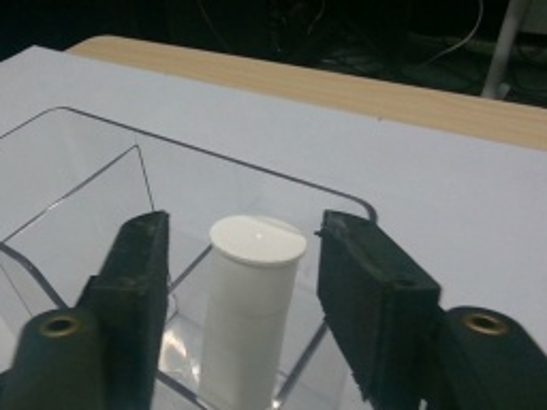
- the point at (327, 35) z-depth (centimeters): 174.7
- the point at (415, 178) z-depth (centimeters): 28.9
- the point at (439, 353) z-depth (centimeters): 6.9
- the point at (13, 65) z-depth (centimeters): 46.2
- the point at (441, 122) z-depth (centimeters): 36.8
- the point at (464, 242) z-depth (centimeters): 24.8
